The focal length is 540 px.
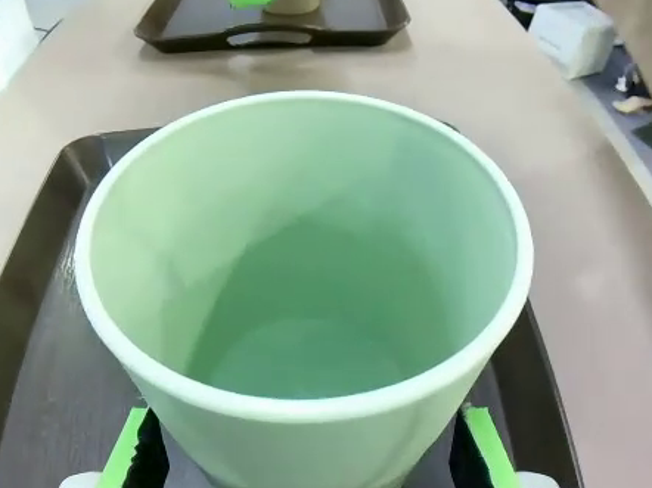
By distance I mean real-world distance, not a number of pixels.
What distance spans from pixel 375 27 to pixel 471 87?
0.147 m

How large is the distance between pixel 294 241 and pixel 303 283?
0.046 feet

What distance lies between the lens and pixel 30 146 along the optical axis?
41.0 cm

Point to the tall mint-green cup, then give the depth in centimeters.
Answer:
(304, 269), 14.5 centimeters

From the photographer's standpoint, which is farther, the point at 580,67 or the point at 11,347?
the point at 580,67

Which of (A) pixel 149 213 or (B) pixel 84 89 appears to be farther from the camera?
(B) pixel 84 89

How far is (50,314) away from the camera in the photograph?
277 mm

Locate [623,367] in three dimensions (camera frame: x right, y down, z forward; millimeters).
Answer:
(163, 66, 257)

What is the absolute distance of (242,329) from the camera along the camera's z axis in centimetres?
15.0

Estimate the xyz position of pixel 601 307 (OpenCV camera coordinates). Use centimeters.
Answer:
(16.3, 3.6, 28.7)

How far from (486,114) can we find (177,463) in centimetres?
35.5

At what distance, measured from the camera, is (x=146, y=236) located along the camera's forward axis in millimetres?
112

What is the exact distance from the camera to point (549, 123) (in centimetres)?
42.3

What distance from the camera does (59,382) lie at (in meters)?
0.247

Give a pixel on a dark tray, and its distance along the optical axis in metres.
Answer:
[30, 339], 0.265 metres

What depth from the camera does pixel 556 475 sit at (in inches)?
7.84

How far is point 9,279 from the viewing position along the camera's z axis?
26.8 cm

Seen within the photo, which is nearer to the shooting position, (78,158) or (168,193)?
(168,193)

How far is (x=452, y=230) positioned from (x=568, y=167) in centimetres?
31.0
